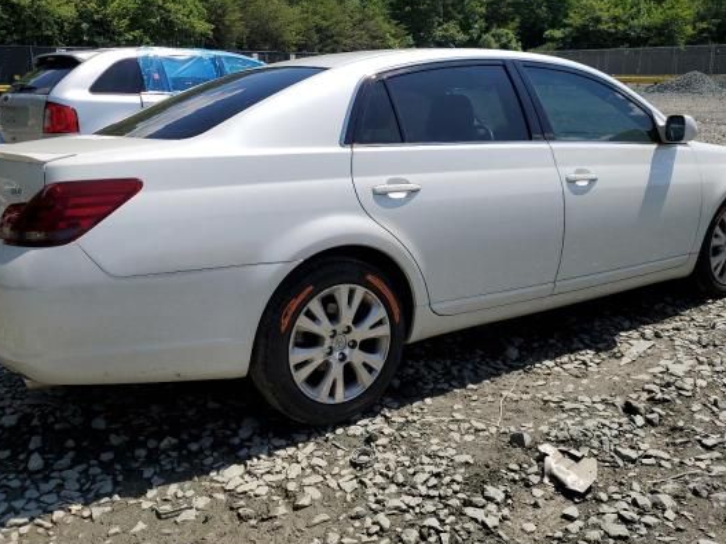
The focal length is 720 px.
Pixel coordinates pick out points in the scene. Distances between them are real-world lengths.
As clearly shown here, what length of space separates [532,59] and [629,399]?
1930mm

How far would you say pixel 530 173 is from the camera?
3758mm

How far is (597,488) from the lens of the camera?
288cm

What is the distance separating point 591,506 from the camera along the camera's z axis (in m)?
2.77

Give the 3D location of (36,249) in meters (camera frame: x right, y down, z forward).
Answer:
(-1.22, -0.08, 2.66)

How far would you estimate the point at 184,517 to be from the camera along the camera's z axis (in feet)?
8.89

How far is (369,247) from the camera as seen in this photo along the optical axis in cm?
323

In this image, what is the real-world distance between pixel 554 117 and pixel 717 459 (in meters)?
1.95

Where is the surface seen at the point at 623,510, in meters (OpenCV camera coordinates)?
(0.98, 0.90, 2.74)

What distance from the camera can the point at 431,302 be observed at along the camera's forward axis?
11.4 ft

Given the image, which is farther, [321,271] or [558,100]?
[558,100]

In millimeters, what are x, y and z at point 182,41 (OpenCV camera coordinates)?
(-12291, -15658, 48205)

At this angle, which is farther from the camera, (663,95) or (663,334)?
(663,95)

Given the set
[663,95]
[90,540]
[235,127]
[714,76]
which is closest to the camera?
[90,540]

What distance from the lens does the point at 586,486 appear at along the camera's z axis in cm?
287

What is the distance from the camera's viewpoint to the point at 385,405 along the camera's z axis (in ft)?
11.6

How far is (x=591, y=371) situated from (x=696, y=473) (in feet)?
3.31

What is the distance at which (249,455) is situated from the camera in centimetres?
311

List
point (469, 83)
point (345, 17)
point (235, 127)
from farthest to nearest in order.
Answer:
1. point (345, 17)
2. point (469, 83)
3. point (235, 127)

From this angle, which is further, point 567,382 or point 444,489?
point 567,382

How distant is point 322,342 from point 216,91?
1467mm

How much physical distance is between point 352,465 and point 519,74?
230 centimetres

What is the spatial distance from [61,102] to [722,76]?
48.4 meters
